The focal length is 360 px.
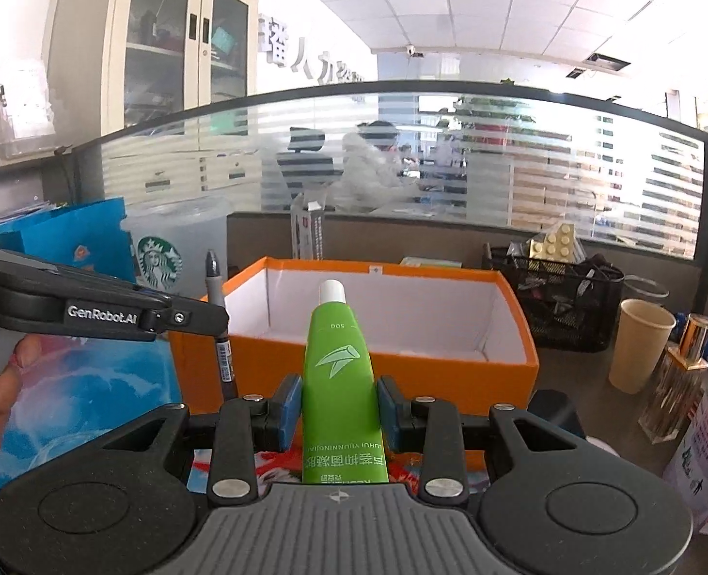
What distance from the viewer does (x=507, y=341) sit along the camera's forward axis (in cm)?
31.4

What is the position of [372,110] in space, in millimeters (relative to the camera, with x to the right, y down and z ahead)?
(32, -276, 519)

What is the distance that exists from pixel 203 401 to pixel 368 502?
279 millimetres

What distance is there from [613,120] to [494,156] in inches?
8.35

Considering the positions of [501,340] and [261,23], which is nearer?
[501,340]

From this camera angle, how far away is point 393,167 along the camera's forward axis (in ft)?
1.776

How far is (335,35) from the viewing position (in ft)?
10.139

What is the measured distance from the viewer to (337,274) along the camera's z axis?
429mm

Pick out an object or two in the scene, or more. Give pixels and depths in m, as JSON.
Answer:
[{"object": "white cap", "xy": [331, 292], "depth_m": 0.198}, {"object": "orange box", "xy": [447, 368], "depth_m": 0.222}, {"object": "blue bag", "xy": [74, 247], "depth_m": 0.473}]

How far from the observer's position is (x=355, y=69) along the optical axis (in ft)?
12.212

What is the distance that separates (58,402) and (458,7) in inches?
159.41

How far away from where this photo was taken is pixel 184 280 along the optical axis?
16.72 inches

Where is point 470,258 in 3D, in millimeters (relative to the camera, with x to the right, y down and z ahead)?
(180, -45, 536)

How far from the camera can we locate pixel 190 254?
415mm

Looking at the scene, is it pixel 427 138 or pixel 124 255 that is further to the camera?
pixel 124 255

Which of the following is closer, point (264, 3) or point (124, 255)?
point (124, 255)

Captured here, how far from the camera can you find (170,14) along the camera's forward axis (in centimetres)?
84.7

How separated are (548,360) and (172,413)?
0.444 meters
